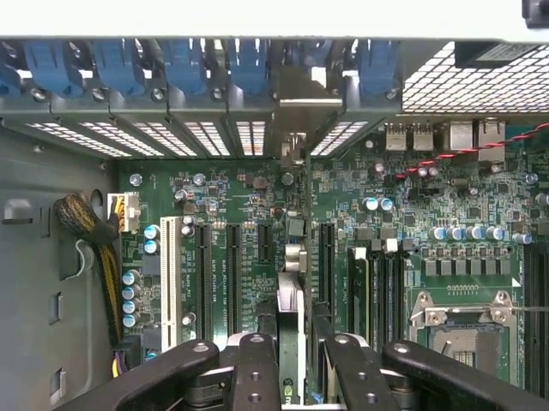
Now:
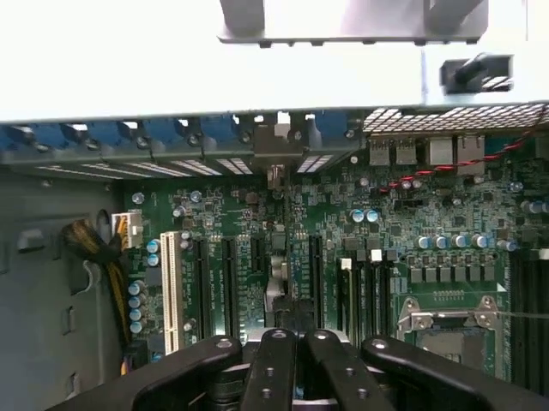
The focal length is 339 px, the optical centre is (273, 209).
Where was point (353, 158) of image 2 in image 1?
[369, 143]
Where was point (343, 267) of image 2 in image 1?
[357, 257]
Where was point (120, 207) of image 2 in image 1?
[115, 189]
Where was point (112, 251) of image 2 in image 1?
[110, 230]
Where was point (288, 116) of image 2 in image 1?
[324, 72]
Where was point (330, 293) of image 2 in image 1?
[341, 286]
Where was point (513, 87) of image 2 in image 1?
out of view
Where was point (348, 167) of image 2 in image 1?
[361, 153]
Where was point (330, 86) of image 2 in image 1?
[399, 12]
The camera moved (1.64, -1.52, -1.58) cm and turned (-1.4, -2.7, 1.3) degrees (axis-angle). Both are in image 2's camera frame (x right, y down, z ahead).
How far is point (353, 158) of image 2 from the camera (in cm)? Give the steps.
Match in image 1: (369, 143)
Lens distortion: small
Corrected for the turn = (369, 143) rotated by (1.4, 2.7, -1.3) degrees = (385, 131)
Shift in x = 385 - 353 = 32 px
Pixels from centre = 385 - 273 = 112 px
Depth = (focal length × move right - pixels from centre × move ahead) / shift = (339 × 1.64 - 112 × (-1.58)) / 32 = (555.96 - (-176.96)) / 32 = 732.92 / 32 = 22.9 cm
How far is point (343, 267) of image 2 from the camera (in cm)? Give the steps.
Match in image 1: (357, 257)
Lens distortion: small
Corrected for the turn = (357, 257) rotated by (1.4, 2.7, -1.3) degrees = (375, 247)
Shift in x = 375 - 343 = 32 px
Pixels from centre = 375 - 273 = 102 px
Depth = (focal length × move right - pixels from centre × move ahead) / shift = (339 × 1.64 - 102 × (-1.58)) / 32 = (555.96 - (-161.16)) / 32 = 717.12 / 32 = 22.4 cm
